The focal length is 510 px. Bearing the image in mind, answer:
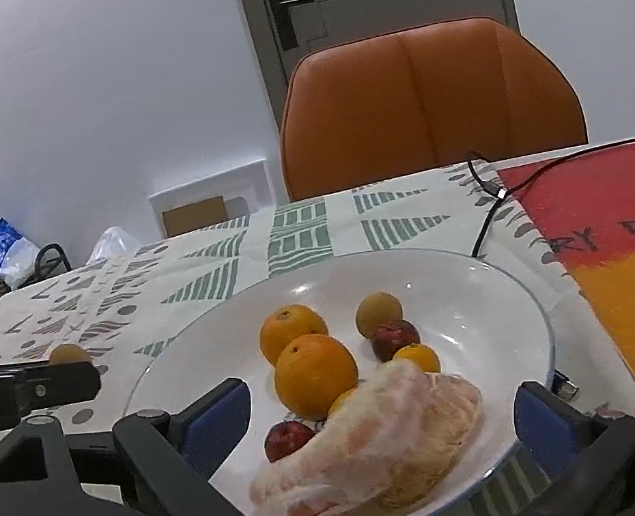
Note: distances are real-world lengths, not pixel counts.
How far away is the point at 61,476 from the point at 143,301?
0.382 meters

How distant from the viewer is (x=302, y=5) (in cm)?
150.6

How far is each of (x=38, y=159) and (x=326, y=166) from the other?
152.5 centimetres

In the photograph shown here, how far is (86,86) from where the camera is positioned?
1630 millimetres

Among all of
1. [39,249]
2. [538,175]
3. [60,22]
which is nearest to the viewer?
[538,175]

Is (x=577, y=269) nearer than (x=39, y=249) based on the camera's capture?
Yes

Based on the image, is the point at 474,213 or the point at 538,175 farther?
the point at 538,175

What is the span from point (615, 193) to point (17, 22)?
78.12 inches

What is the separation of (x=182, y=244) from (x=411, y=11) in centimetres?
130.8

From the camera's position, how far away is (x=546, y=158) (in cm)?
48.7

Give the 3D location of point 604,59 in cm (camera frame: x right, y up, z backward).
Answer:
(67.1, 48.3, -101.1)

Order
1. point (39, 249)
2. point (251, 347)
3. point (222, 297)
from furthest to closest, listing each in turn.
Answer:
point (39, 249) > point (222, 297) > point (251, 347)

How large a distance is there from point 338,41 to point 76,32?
0.938 meters

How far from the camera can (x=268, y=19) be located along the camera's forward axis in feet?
5.021

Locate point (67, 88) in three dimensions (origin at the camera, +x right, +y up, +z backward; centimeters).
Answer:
(-92.5, 61.1, -163.1)

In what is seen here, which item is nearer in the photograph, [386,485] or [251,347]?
[386,485]

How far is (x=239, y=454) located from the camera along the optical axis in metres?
0.229

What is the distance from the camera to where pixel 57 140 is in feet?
5.604

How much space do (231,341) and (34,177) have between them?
6.102 feet

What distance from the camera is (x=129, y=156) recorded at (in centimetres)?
173.3

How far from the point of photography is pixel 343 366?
0.744 ft

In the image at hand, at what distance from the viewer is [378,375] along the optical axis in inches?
7.58

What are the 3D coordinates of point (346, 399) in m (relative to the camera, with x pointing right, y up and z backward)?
(0.011, -0.056, -0.198)
